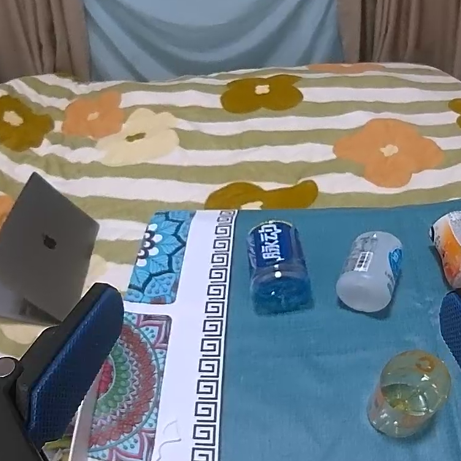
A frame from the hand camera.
Between the blue cup at (278, 268) and the grey laptop, which is wider in real life?
grey laptop

Does the white-grey cup at (371, 270) measure over 9 cm across? (Y/N)
N

Depth from the camera, the grey laptop as reference: is the blue cup at (278, 268) closer or farther?
closer

Seen from the camera, does the white-grey cup at (371, 270) have to move closer or farther to get over to the grey laptop?
farther

From the camera's view, to reach the grey laptop, which way must the white-grey cup at (371, 270) travel horizontally?
left

Where is the blue cup at (278, 268) relative to the white-grey cup at (371, 270) in the image, left or right?
left

